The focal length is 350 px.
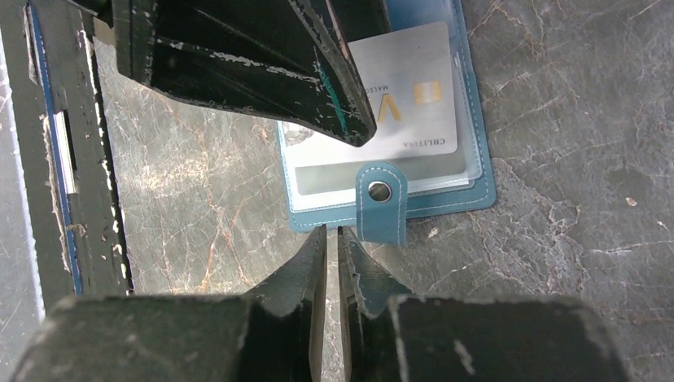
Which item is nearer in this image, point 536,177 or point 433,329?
point 433,329

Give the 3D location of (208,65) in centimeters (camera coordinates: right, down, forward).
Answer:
(-4.3, -4.2, 11.7)

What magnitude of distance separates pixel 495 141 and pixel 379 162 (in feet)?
0.173

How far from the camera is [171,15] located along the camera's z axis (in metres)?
0.097

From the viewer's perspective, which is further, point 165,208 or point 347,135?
point 165,208

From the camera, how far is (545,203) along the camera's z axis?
0.144 m

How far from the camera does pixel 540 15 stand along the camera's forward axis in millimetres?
143

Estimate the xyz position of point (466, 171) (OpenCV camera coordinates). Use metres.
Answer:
(0.056, -0.008, 0.151)

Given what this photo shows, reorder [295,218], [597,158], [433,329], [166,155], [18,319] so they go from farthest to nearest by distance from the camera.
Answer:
[18,319] > [166,155] > [295,218] > [597,158] > [433,329]

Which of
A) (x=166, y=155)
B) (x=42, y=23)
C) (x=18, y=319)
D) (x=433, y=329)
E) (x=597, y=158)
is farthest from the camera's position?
(x=18, y=319)

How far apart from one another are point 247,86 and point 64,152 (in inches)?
10.19

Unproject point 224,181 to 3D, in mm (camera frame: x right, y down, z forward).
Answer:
(-70, -6, 218)

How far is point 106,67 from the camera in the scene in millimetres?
265

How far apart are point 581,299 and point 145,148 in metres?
0.268

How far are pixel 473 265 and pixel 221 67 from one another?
0.130 meters

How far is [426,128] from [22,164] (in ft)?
1.187

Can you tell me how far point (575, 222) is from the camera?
0.140 meters

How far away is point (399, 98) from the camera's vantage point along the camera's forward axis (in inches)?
6.18

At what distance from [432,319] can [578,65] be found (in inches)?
5.89

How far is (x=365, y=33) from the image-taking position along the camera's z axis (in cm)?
15.5

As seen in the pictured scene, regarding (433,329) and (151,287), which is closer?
(433,329)

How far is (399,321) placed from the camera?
3.2 cm

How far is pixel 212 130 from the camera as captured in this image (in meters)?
0.221
